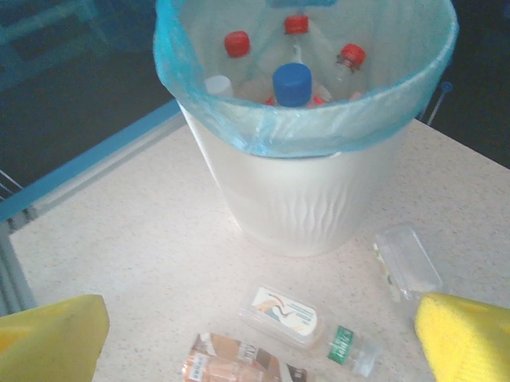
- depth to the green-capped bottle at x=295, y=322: 359 millimeters
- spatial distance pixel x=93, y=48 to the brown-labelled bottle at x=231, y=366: 554 millimeters
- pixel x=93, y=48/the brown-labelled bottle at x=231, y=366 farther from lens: pixel x=93, y=48
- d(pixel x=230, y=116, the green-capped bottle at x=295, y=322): 255 millimeters
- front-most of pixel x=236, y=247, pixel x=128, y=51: pixel x=236, y=247
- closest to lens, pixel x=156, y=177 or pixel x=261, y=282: pixel x=261, y=282
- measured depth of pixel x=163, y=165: 591 millimeters
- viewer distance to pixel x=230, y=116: 218 millimeters
